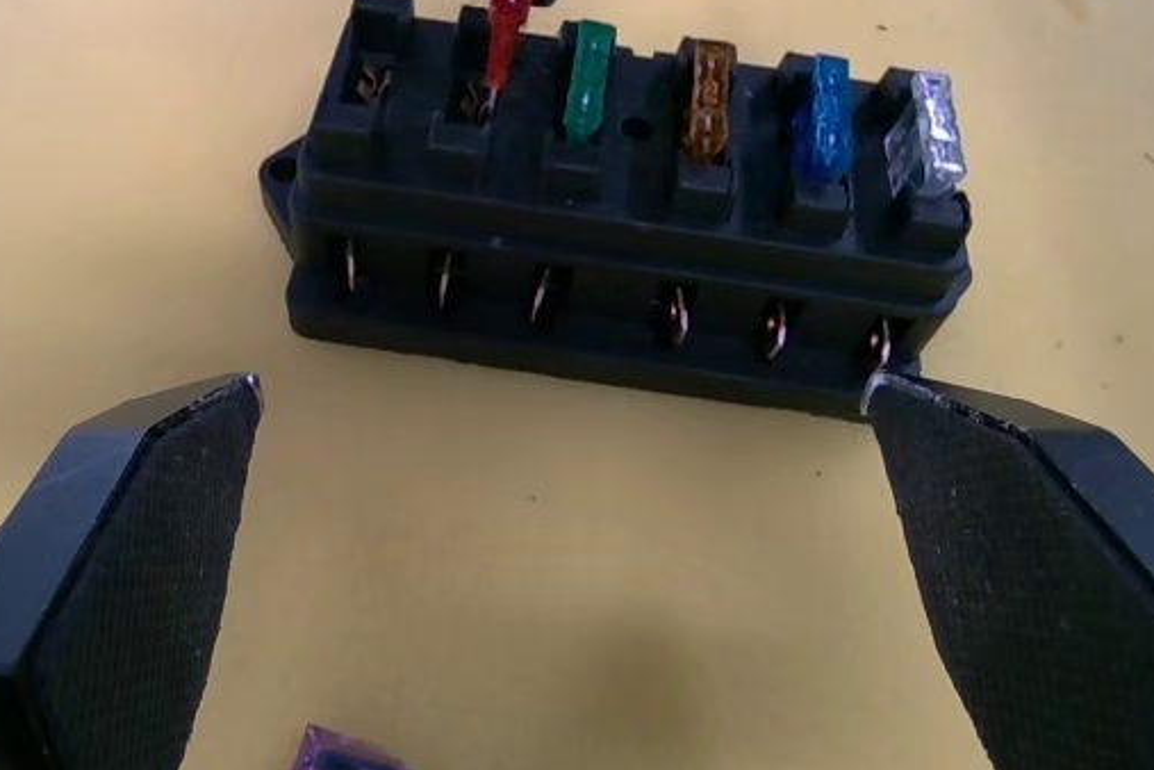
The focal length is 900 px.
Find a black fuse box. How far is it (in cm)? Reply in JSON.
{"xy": [460, 233], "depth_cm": 12.4}
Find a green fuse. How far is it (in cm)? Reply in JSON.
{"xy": [597, 37], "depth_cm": 12.4}
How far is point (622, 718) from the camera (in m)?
0.110
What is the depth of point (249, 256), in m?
0.147
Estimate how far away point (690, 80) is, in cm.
12.5
